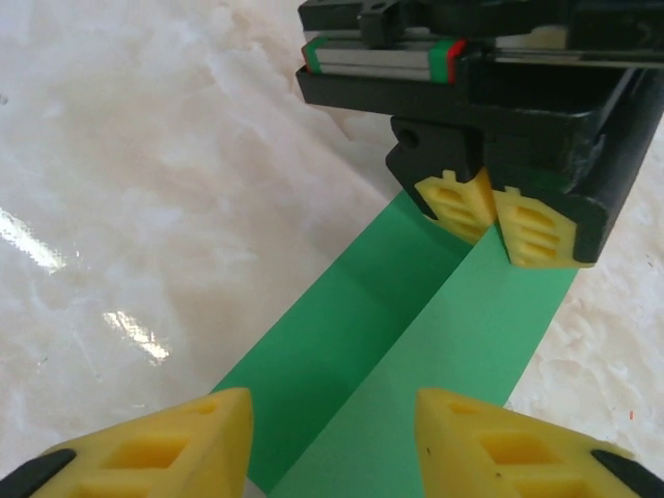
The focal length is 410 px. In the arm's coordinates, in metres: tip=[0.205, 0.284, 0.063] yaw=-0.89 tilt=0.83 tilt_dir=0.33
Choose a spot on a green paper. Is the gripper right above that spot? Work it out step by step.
Green paper: at (312, 360)
Where the gripper would land: (277, 401)
Offset right in the picture ≈ 0.011 m
Offset up in the picture ≈ 0.014 m
Picture right, in the arm's axes = (cos(yaw), sin(yaw)) = (cos(-0.89), sin(-0.89)) = (0.629, -0.777)
Picture up, in the arm's axes = (-sin(yaw), cos(yaw)) = (0.777, 0.629)
Move = offset right × picture right + offset up × picture up = 0.011 × (0.629, -0.777) + 0.014 × (0.777, 0.629) = (0.018, 0.000) m
New position = tip + move = (0.205, 0.284) + (0.018, 0.000) = (0.223, 0.284) m
Distance to move = √(0.018² + 0.000²) = 0.018 m
Lined up (within 0.02 m)? 0.018 < 0.02, so yes
